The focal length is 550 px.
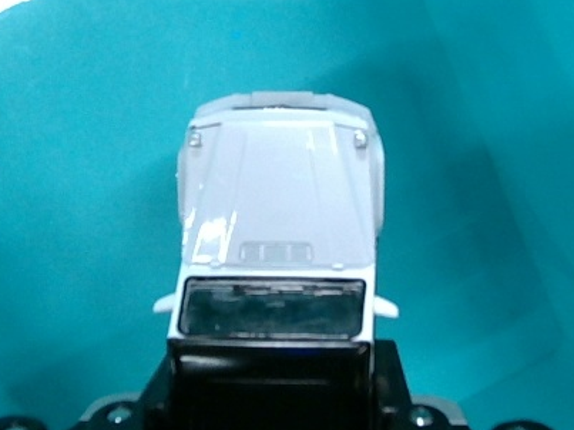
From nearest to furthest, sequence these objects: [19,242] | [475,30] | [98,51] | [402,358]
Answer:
[475,30] < [98,51] < [19,242] < [402,358]

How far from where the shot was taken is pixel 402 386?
0.433ft

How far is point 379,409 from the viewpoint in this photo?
0.126m

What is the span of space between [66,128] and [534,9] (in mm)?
163

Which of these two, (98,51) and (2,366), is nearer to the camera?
(98,51)

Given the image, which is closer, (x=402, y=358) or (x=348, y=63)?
(x=348, y=63)

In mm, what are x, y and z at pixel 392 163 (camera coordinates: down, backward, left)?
(-21, -218, -42)

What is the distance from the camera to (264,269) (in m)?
0.130

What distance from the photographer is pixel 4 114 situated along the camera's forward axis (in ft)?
0.665

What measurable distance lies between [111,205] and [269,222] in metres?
0.106

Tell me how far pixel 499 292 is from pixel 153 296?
0.148 metres

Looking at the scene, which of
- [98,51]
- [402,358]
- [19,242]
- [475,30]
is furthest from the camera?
[402,358]

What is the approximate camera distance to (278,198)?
0.133m

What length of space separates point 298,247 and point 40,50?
12.9 centimetres

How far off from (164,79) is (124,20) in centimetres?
2.4

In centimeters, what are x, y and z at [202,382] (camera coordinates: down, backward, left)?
(3.6, -12.3, 1.8)

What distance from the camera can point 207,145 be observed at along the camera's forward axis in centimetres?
13.9

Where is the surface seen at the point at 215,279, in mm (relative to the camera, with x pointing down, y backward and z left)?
(15, -130, 16)

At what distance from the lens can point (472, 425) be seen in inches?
9.89

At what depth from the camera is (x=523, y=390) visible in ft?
0.821

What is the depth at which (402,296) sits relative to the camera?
23.8 cm

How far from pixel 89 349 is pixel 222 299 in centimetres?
13.3

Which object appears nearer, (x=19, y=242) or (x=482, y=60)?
(x=482, y=60)
